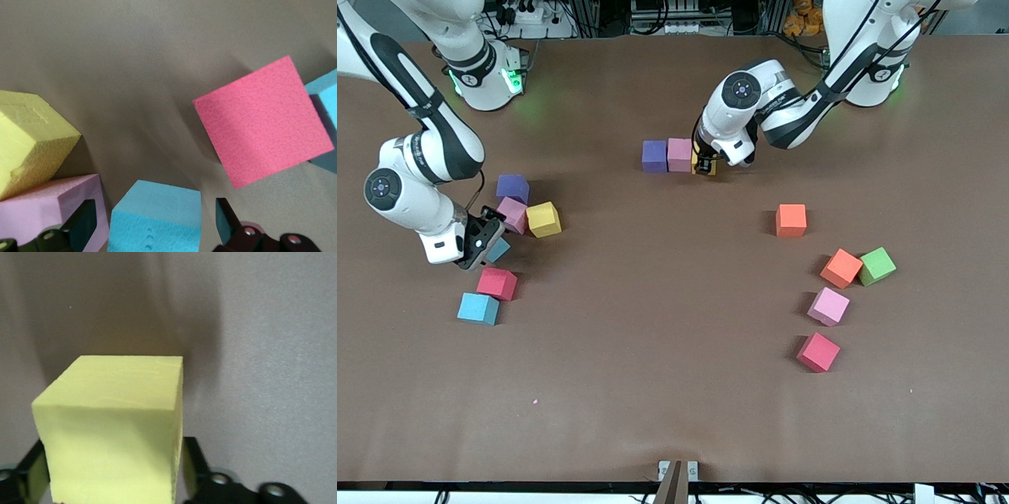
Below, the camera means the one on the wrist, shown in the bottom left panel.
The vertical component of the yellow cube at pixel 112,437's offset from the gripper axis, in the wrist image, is 3 cm up.
